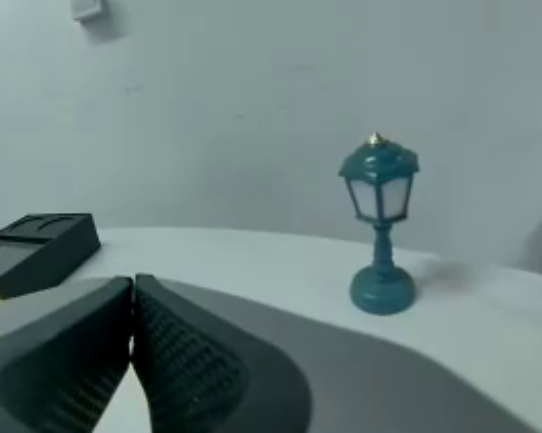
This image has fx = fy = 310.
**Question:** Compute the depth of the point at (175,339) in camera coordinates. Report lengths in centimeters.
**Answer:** ~8.9 centimeters

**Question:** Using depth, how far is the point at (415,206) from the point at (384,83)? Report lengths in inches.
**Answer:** ~14.2 inches

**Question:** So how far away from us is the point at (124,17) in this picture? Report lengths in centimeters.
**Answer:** ~62.8 centimeters

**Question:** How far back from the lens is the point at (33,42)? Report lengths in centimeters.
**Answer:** ~59.9 centimeters

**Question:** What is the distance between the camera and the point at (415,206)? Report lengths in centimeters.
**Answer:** ~96.0 centimeters

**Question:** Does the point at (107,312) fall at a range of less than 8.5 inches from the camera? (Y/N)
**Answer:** Y

